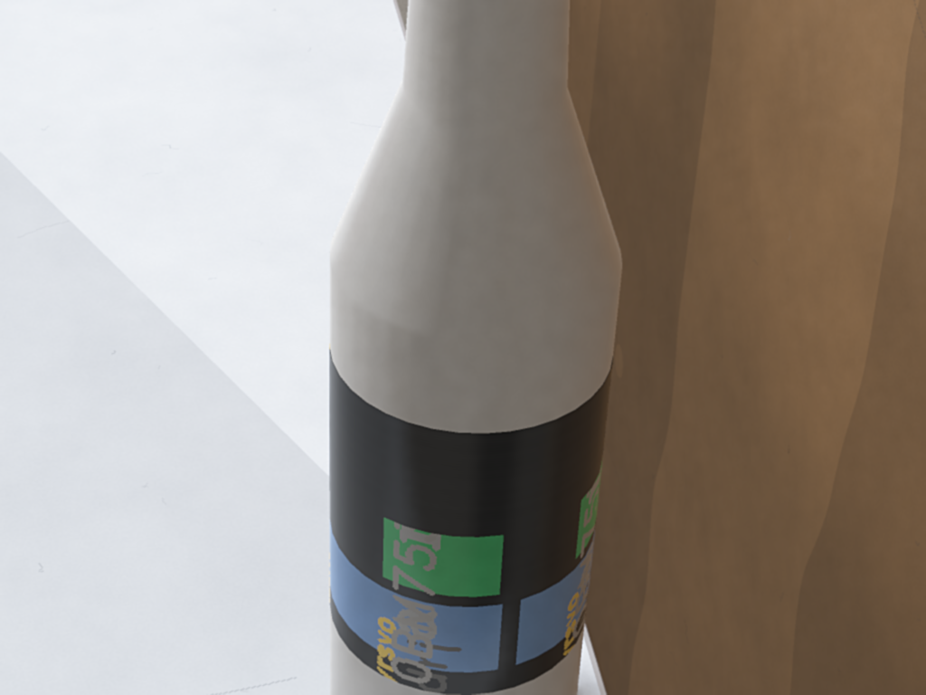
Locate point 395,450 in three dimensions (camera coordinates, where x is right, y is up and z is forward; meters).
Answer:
(-0.014, -0.021, 0.406)

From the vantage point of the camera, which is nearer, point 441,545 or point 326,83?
point 441,545

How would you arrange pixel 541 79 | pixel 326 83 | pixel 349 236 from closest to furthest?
pixel 541 79, pixel 349 236, pixel 326 83

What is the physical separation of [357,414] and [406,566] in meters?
0.037

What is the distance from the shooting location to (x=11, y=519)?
1.779ft

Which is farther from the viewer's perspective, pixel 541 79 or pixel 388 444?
pixel 388 444

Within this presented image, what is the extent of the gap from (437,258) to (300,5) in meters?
0.432

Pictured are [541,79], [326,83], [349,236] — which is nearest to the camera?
[541,79]

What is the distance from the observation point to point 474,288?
381mm

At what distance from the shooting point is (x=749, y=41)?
2.555 ft

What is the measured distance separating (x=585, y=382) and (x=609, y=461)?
2.195 feet

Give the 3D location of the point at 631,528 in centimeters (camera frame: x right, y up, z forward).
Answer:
(8.7, -9.3, 103.0)

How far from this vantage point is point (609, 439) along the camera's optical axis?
1.067m

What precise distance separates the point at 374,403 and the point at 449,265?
0.126ft

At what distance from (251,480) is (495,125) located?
0.213 meters

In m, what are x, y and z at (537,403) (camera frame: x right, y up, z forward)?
(0.015, -0.011, 0.397)

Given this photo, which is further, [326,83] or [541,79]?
[326,83]

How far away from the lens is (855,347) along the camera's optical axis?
0.685 metres

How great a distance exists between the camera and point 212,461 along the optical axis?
565mm

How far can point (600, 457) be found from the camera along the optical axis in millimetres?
429

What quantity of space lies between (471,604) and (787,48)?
0.369m

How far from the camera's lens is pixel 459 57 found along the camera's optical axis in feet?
1.197

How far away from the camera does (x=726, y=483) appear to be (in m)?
0.852
